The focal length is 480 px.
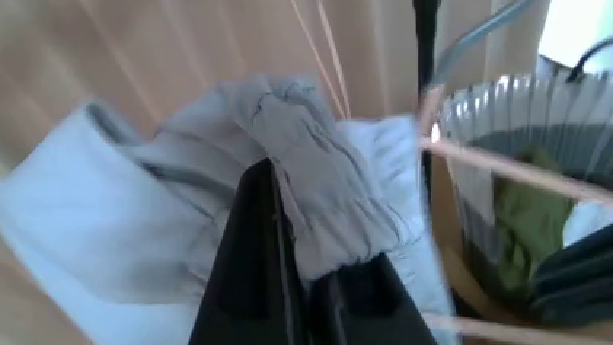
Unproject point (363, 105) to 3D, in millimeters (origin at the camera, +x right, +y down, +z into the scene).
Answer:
(130, -159, 1166)

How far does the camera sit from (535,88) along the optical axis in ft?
3.211

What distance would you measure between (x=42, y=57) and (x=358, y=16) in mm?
596

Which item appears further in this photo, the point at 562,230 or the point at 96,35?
the point at 562,230

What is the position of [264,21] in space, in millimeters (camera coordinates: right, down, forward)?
(-77, -266, 846)

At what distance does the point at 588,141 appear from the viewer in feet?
3.335

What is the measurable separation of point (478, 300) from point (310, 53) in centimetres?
70.5

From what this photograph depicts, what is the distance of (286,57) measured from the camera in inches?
36.77

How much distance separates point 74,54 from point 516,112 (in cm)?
81.5

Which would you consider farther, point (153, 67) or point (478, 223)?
point (478, 223)

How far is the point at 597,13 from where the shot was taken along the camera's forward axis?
4.473 ft

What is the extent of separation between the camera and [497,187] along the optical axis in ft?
2.961

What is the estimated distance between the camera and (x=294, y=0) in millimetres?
860

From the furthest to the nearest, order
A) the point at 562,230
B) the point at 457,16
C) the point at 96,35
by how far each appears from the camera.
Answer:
1. the point at 457,16
2. the point at 562,230
3. the point at 96,35

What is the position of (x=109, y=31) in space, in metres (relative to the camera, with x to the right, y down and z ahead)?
(-0.294, -0.212, 0.692)

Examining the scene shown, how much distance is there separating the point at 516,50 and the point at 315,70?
2.157 feet

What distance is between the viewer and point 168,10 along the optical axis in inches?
28.67

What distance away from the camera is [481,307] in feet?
3.804

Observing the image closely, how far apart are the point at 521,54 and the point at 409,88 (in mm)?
380

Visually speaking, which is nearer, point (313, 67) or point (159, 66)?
point (159, 66)

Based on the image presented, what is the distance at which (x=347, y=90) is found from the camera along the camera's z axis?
1.100m

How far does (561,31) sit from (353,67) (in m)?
0.765

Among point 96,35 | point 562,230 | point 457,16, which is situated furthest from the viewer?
point 457,16
